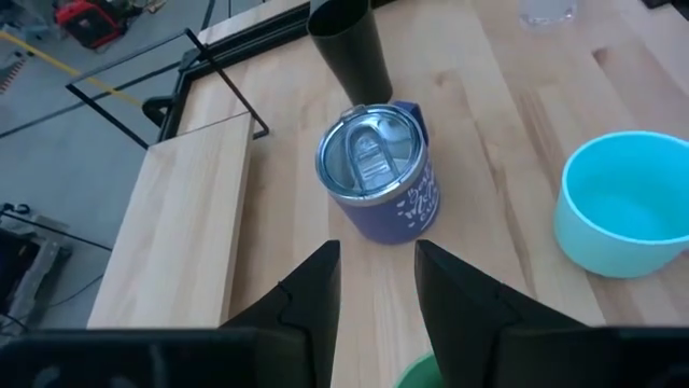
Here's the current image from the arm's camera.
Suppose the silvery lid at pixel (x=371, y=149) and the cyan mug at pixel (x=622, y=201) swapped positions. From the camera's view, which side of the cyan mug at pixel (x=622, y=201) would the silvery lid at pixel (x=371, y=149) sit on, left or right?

right

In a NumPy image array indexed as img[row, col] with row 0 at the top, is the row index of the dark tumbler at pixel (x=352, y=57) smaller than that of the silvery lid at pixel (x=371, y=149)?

yes

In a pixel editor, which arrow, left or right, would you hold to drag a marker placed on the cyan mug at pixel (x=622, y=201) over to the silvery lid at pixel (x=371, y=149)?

left

